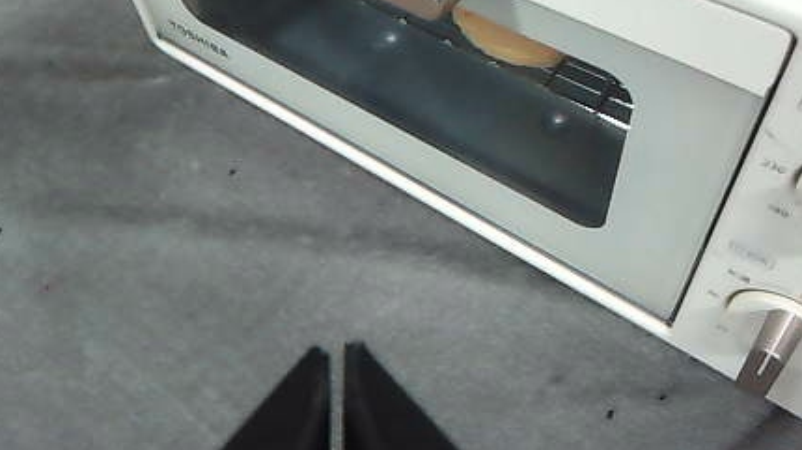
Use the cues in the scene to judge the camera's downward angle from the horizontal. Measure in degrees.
approx. 58°
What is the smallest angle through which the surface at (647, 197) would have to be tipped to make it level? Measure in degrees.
approx. 88°
